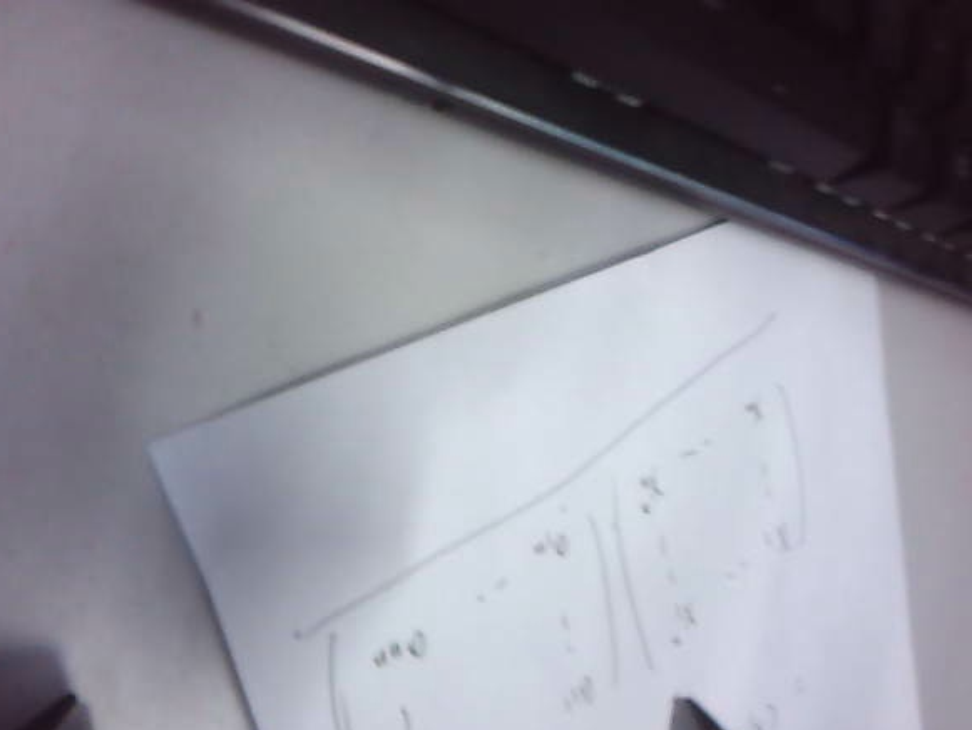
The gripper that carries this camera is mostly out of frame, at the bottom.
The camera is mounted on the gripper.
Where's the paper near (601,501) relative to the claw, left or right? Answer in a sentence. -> In this image, the paper near (601,501) sits on the gripper's right.
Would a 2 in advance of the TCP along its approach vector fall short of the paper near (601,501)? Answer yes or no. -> Yes.
